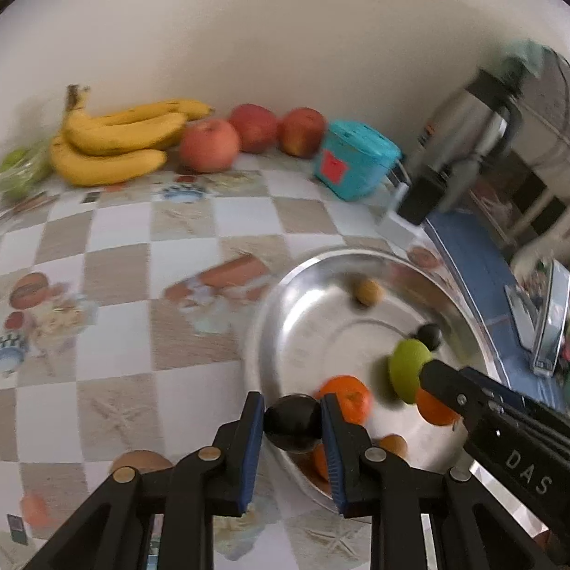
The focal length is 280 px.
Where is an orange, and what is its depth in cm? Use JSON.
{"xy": [353, 397], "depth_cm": 18.2}
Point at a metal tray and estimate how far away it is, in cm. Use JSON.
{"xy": [310, 332], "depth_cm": 23.4}
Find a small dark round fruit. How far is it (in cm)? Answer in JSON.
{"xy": [292, 424], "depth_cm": 11.0}
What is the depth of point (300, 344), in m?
0.23
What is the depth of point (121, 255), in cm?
22.1
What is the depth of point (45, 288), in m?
0.19
